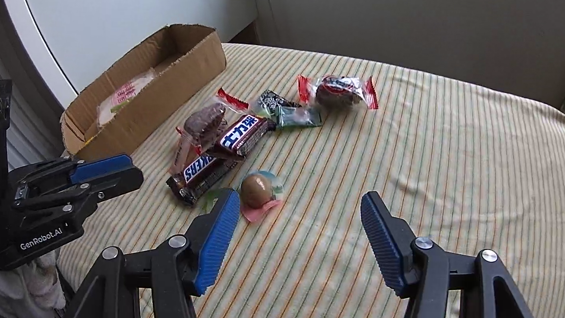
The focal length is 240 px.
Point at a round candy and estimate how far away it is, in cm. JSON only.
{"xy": [256, 190], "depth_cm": 19.2}
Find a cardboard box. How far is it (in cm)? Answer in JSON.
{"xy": [186, 55], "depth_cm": 26.6}
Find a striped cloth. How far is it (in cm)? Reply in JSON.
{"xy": [478, 167], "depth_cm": 18.6}
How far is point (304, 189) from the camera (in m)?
0.203
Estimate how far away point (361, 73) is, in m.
0.293
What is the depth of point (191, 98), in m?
0.307
